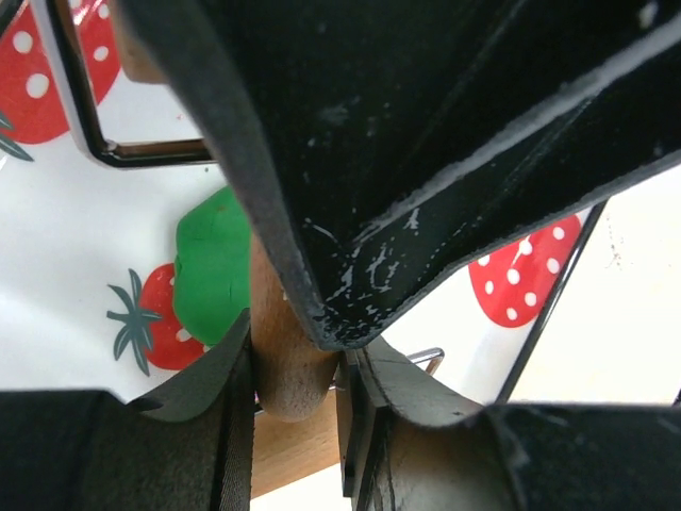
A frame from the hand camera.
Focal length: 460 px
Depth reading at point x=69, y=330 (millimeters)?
Estimated at 177 mm.
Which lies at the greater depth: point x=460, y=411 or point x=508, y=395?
I think point x=508, y=395.
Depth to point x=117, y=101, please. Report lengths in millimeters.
It's 177 mm away.
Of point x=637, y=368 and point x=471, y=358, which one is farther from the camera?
Point x=637, y=368 is further away.
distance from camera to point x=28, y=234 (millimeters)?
That's 170 mm.
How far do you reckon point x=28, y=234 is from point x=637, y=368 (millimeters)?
~327 mm
